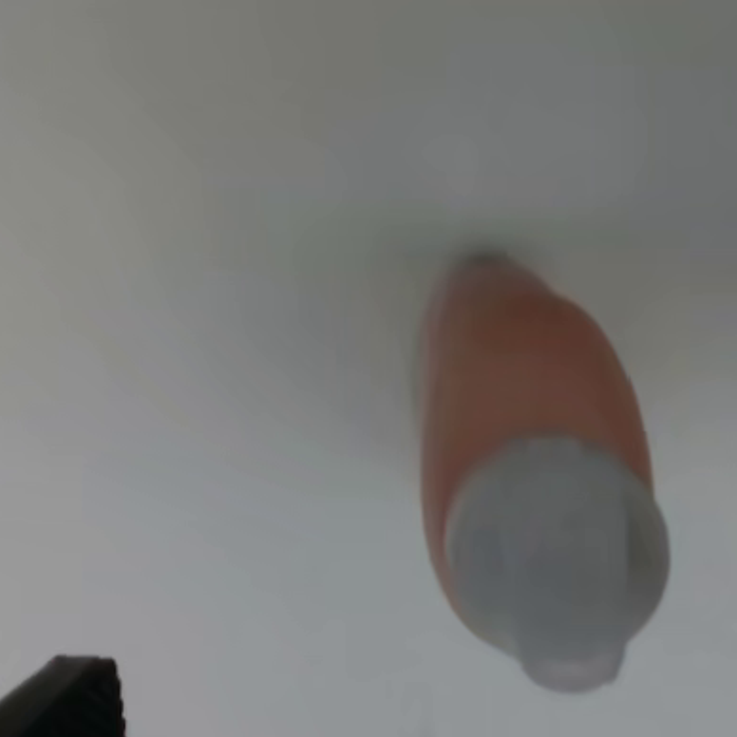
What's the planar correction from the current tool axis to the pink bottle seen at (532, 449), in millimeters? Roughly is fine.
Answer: 6 right, then 19 up
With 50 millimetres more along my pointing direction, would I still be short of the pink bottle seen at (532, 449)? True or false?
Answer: False.
